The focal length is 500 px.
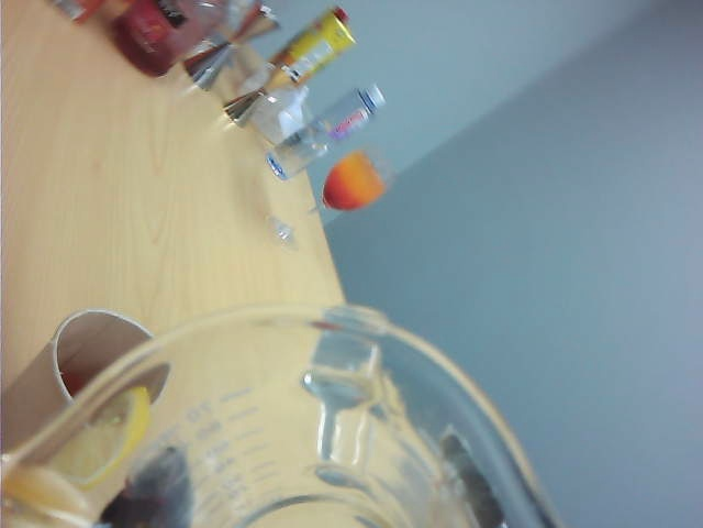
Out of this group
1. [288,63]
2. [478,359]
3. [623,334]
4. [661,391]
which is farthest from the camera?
[478,359]

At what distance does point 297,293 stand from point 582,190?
1.559m

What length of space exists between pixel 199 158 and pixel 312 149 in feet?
0.832

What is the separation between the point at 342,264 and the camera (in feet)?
8.295

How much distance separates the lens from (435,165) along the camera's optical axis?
2.485 metres

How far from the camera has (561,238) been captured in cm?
186.7

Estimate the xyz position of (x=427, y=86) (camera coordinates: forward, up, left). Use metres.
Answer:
(2.256, 0.792, -0.315)

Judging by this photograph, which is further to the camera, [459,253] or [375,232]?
[375,232]

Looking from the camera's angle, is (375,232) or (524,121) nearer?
(524,121)

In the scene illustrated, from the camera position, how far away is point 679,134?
180.9cm

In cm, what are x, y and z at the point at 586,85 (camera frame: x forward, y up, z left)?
(218.8, 77.1, -99.4)

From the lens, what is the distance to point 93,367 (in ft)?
1.018

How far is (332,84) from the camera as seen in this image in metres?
2.137

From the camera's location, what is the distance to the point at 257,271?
66.6 cm

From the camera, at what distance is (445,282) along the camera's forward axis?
2.072 metres

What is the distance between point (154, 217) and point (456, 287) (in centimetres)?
161.4

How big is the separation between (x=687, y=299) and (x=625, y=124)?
79.5 centimetres
